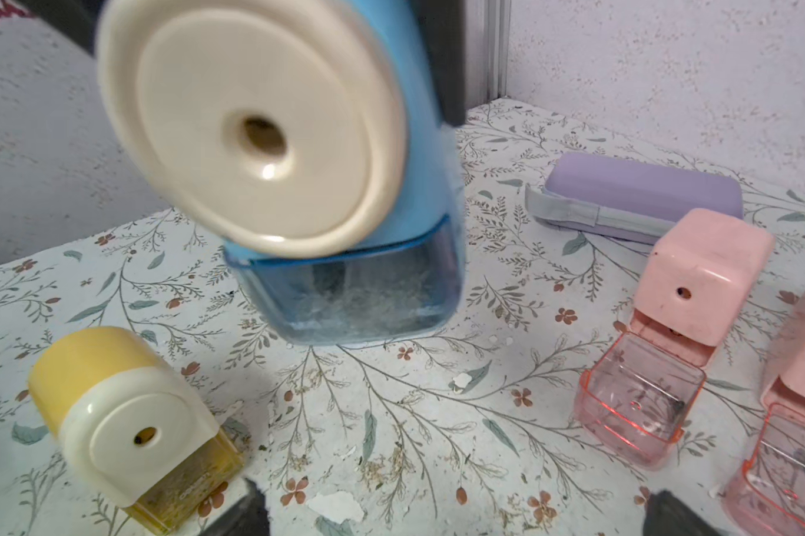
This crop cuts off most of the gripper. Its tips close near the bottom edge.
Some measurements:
- EE-frame vertical error the blue pencil sharpener at (279, 135): 80mm up
- the blue pencil sharpener at (279, 135) lateral side relative to the gripper: left
- the blue pencil sharpener at (279, 135) forward offset from the jaw tips along the approach axis: 15mm
